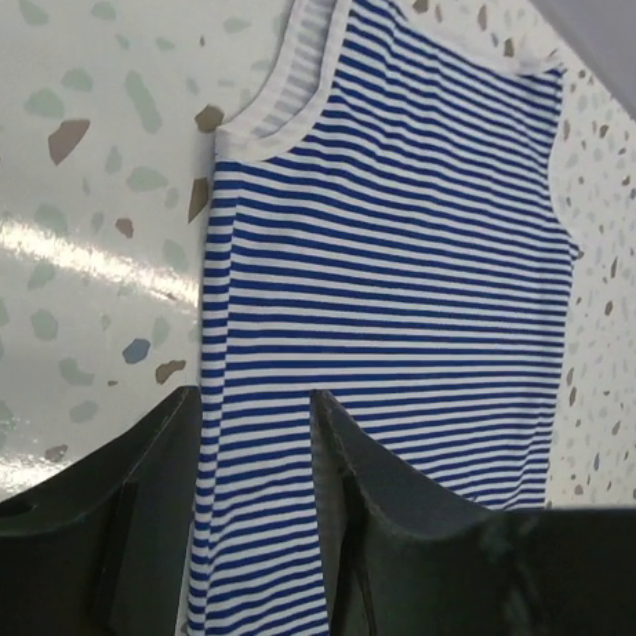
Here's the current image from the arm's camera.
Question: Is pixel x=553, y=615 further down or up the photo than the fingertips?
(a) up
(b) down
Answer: (b) down

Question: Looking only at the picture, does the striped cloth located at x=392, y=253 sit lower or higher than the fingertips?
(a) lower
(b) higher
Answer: (b) higher

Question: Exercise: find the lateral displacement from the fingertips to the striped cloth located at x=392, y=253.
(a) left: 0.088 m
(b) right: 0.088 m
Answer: (b) right: 0.088 m

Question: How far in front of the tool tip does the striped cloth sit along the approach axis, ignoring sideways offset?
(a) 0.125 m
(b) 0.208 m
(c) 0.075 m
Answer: (b) 0.208 m

